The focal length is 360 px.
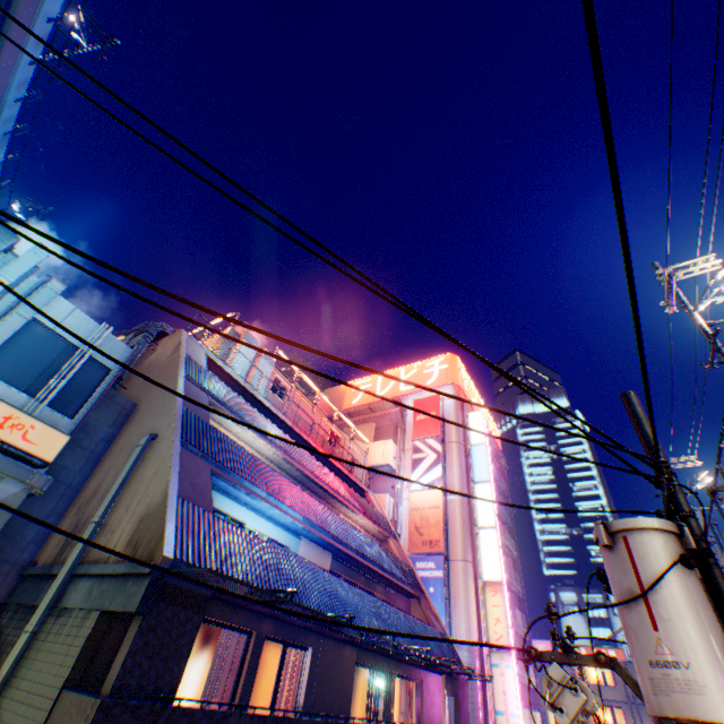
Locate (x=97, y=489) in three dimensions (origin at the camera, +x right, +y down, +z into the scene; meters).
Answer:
(-7.39, 3.56, 10.13)

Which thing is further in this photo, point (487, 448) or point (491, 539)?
point (487, 448)

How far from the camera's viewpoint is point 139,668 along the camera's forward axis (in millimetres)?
6215

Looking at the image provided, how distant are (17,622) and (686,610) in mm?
12040

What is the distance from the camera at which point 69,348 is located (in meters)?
9.13

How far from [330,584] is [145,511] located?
21.9ft

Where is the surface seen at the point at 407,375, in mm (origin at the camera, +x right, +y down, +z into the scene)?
(4813, 1367, 38031)

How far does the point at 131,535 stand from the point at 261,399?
11274mm

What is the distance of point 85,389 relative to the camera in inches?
362

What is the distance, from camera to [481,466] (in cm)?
2948

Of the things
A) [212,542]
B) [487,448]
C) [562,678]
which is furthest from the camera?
[487,448]

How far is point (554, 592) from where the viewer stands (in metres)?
62.9

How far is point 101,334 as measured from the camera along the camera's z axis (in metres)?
9.76

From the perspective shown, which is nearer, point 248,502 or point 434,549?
point 248,502

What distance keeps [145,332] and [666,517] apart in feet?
58.6

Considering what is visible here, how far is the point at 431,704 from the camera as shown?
16.2 m

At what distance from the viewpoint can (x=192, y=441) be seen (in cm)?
1055

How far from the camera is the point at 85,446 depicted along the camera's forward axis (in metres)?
11.0

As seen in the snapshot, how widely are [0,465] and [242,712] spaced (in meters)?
6.96

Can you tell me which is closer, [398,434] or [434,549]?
[434,549]

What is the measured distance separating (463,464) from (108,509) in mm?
25361

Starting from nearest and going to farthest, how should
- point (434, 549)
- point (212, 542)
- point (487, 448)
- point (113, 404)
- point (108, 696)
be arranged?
point (108, 696)
point (212, 542)
point (113, 404)
point (434, 549)
point (487, 448)

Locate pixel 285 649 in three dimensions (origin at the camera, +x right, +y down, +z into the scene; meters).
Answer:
(-2.21, 8.33, 10.48)
